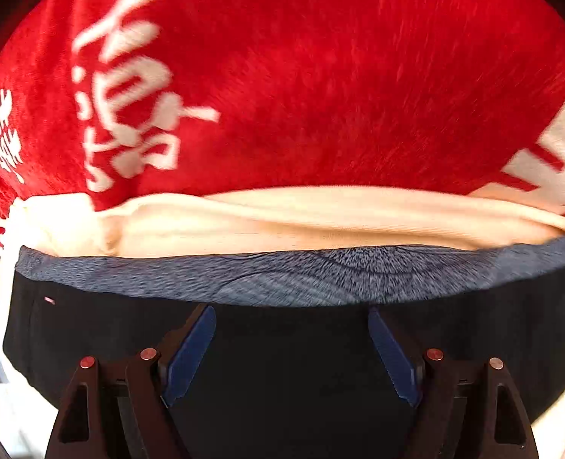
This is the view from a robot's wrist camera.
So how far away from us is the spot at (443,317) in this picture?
12.5 cm
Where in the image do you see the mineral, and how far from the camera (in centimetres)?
I can't find the mineral in this picture.
